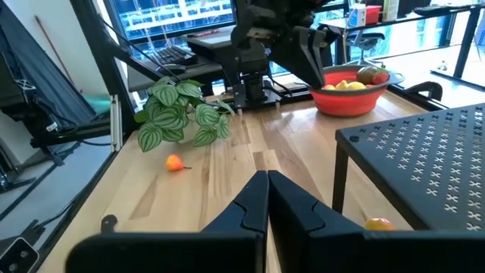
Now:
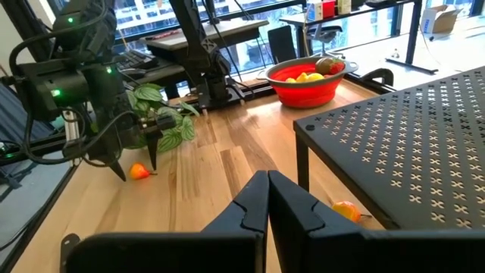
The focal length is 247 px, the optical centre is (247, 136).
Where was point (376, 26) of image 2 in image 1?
[422, 35]
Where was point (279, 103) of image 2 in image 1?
[315, 109]
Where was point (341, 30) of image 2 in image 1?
[383, 38]
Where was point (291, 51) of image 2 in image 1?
[328, 57]
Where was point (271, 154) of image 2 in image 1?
[304, 160]
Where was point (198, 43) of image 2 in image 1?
[240, 43]
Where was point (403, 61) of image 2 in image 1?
[451, 74]
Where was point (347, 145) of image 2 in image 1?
[394, 161]
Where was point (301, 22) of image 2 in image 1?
[342, 27]
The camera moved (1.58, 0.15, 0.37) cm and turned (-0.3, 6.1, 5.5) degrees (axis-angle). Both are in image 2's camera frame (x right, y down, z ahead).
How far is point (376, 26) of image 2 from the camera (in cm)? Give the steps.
Same point in image 1: (422, 35)
Lens distortion: small
Without the rotation = (422, 35) rotated by (0.3, -6.1, -5.5) degrees = (376, 26)
Parallax in x = 376 − 376 = 0 px, too small to triangulate
Depth ≈ 357.2 cm
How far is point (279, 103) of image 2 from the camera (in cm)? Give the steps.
Same point in image 1: (315, 109)
Lens distortion: small
Without the rotation = (315, 109) rotated by (0.3, -6.1, -5.5) degrees = (285, 103)
Parallax in x = 285 − 279 = 6 px, too small to triangulate
Depth ≈ 65.7 cm
